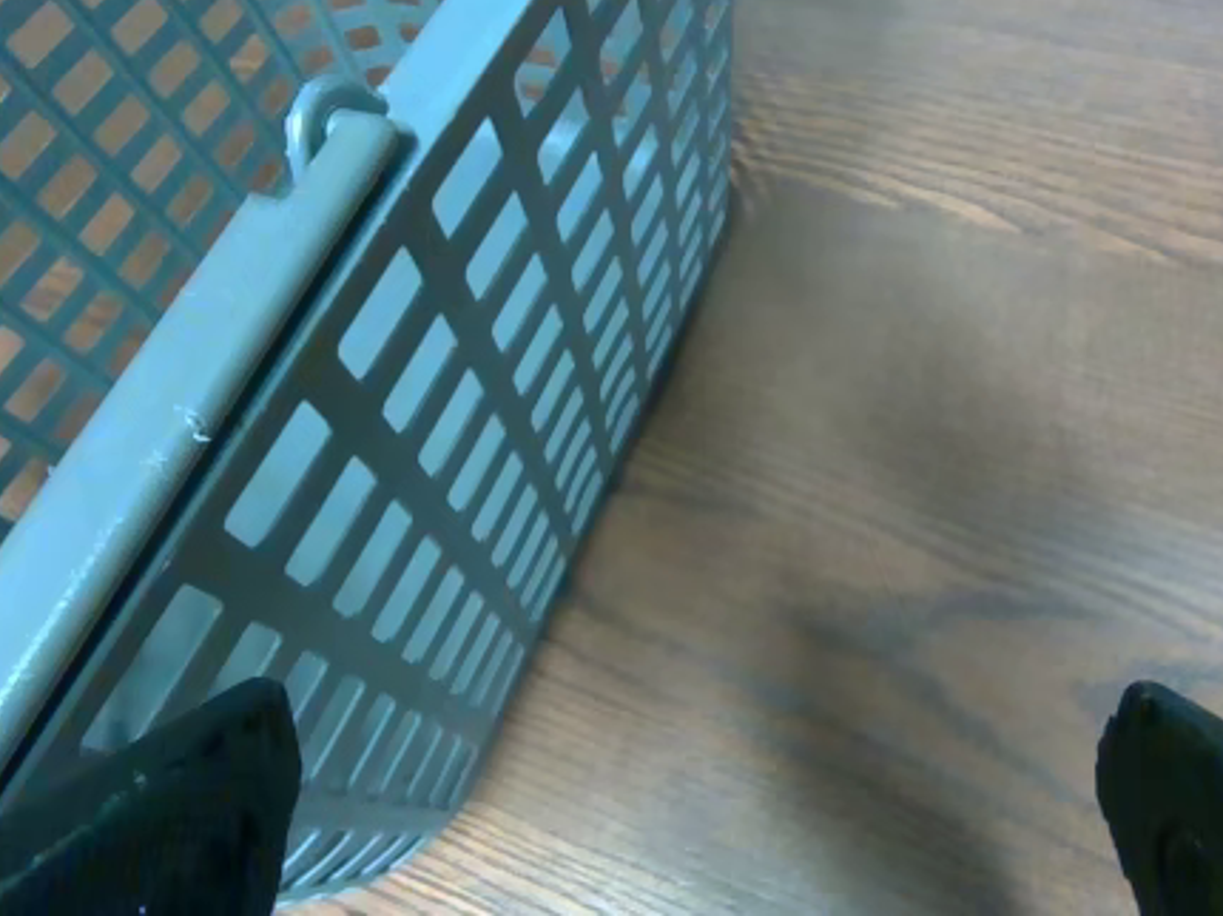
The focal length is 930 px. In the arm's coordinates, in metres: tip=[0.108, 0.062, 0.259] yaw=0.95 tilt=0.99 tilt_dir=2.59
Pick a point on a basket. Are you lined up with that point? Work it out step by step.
Basket: at (322, 374)
Where the gripper would land if lowered straight down: (766, 886)
Error right in the picture ≈ -0.058 m
Error up in the picture ≈ 0.055 m
Picture right, in the arm's axes = (cos(yaw), sin(yaw)) = (cos(0.95), sin(0.95)) = (0.582, 0.813)
Picture up, in the arm's axes = (-sin(yaw), cos(yaw)) = (-0.813, 0.582)
Move = error right × picture right + error up × picture up = -0.058 × (0.582, 0.813) + 0.055 × (-0.813, 0.582) = (-0.078, -0.015) m
New position = tip + move = (0.108, 0.062) + (-0.078, -0.015) = (0.030, 0.047) m
Length of the move = √((-0.078)² + (-0.015)²) = 0.079 m
Lined up (within 0.02 m)? 0.079 ≥ 0.02, so no
